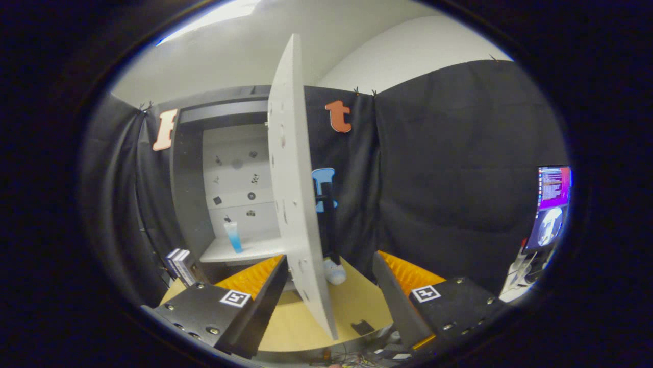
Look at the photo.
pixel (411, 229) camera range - 84.0 centimetres
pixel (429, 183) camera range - 74.4 centimetres
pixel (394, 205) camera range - 95.4 centimetres
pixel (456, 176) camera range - 60.8 centimetres
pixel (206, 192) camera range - 63.8 centimetres
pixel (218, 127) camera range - 62.5 centimetres
